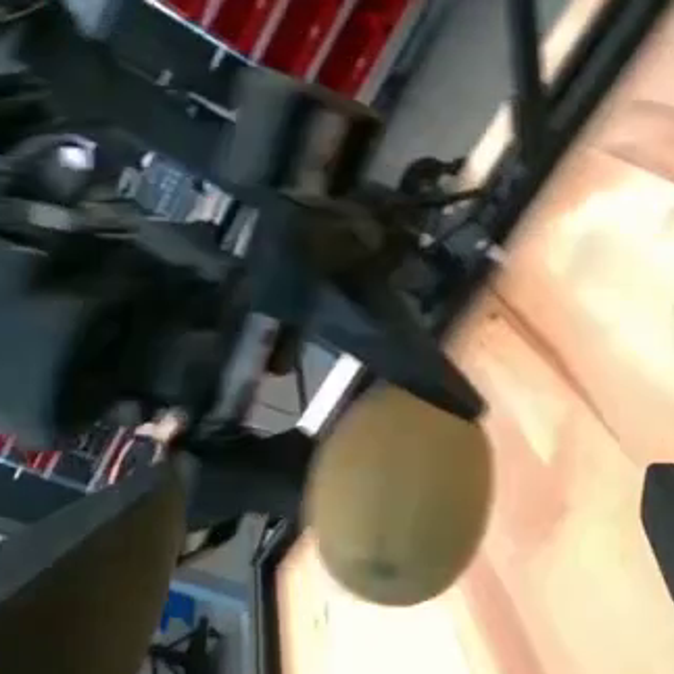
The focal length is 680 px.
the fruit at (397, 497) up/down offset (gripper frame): down 38 millimeters
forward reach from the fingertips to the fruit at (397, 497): 68 millimeters
